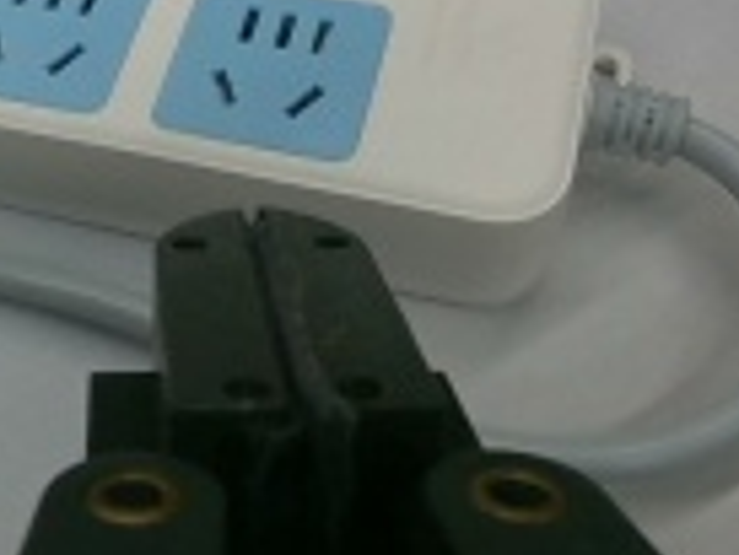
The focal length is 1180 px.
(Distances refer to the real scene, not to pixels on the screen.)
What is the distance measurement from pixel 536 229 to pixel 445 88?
28 mm

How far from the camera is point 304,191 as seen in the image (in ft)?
0.621

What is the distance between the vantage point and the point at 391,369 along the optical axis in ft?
0.292

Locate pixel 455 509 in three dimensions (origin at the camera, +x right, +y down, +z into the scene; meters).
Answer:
(0.005, 0.014, 0.075)

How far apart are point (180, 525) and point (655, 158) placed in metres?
0.157

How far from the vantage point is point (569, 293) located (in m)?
0.213

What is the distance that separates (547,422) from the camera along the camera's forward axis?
202 mm

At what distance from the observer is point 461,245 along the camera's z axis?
0.636ft

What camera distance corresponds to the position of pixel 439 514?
0.074 meters

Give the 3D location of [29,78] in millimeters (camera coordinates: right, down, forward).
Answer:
(-58, -34, 193)

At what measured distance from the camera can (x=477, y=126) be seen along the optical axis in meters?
0.195

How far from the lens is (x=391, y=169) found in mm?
190

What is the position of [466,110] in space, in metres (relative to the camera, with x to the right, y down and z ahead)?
(0.015, -0.028, 0.196)

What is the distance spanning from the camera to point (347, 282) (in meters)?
0.108
